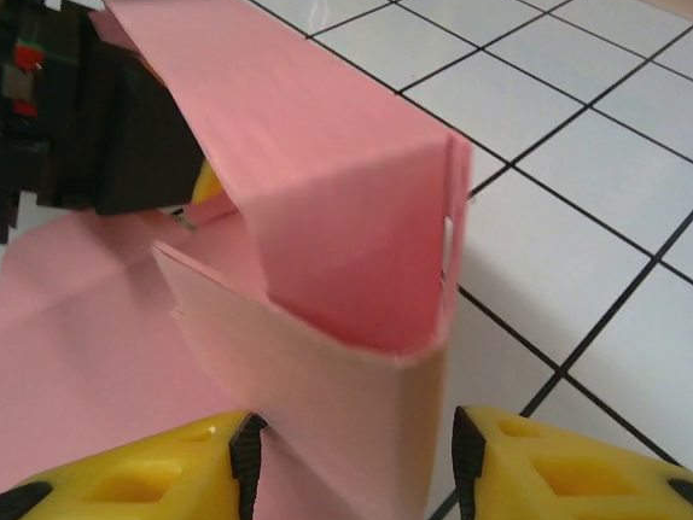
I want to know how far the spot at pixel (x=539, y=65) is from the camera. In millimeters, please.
379

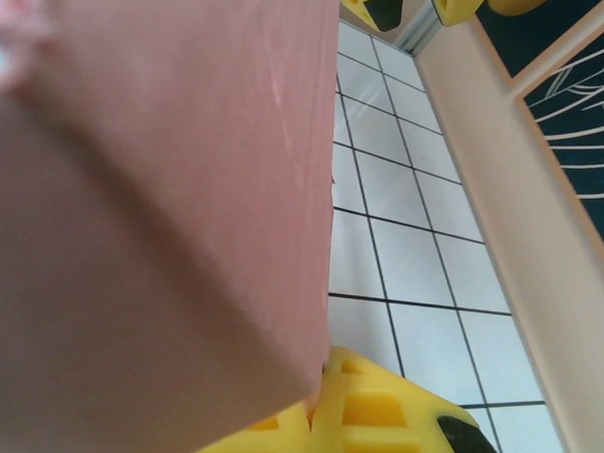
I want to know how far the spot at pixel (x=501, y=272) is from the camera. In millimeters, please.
517

